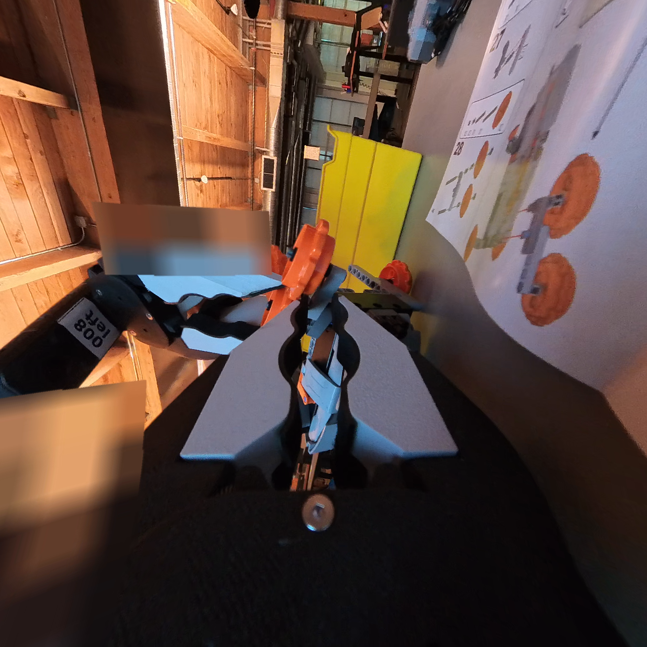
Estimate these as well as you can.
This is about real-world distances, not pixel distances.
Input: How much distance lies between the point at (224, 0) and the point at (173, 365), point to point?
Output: Around 5.77 m, point to point.
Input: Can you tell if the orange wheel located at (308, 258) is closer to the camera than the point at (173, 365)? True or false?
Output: true
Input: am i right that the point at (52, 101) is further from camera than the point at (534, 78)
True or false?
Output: true
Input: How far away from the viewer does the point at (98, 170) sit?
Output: 2.50 m.
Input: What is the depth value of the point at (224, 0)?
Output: The depth is 4.32 m.
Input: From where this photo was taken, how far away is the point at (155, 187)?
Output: Estimated at 2.52 m.
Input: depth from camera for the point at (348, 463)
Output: The depth is 0.14 m.
